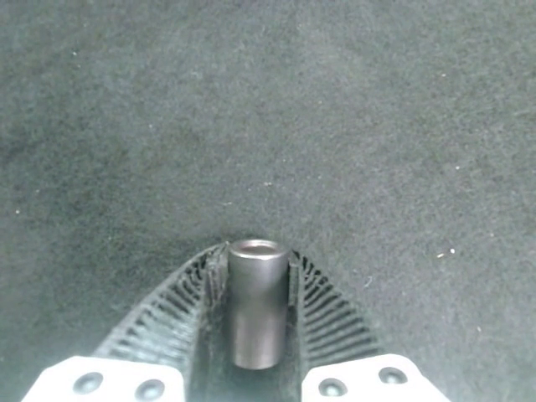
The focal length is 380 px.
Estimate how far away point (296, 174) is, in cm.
13.4
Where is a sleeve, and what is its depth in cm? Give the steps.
Location: (256, 310)
Opposite edges: (259, 239), (259, 368)
Span in pixels = 368 − 239 = 129 px
True span ≈ 3.7 cm
Distance = focal length × true span / span in pixels = 380 × 3.7 / 129 = 10.9 cm
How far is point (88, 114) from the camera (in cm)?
14.5
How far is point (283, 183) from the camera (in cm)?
13.4
